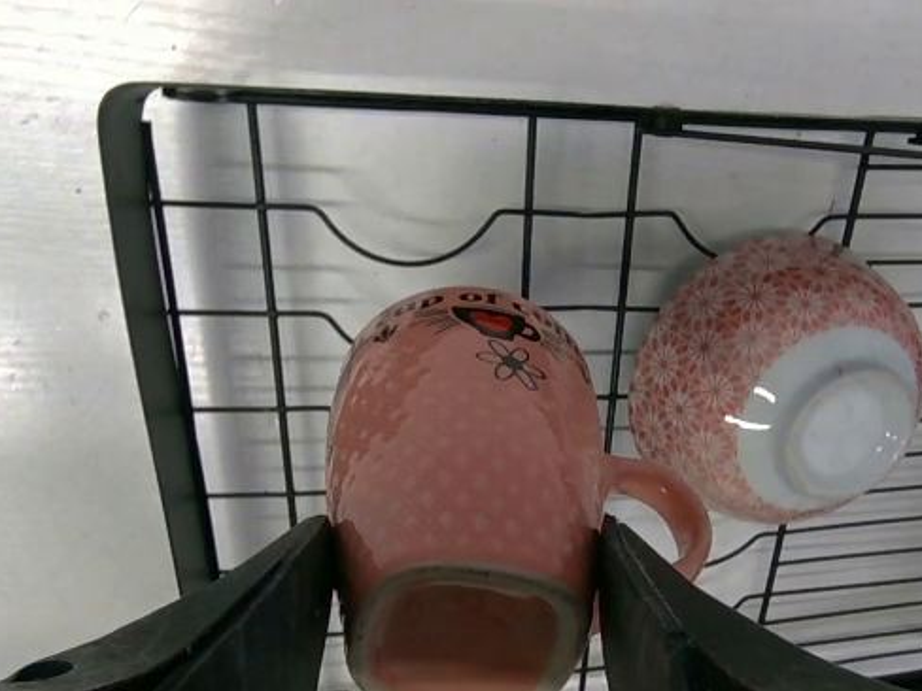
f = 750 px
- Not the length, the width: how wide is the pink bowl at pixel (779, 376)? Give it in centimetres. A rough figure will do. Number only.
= 10
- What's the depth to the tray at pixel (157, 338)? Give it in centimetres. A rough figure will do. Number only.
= 24
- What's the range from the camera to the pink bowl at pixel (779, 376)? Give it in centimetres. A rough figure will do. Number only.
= 25
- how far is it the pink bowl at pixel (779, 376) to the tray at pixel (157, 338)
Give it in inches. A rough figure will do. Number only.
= 8
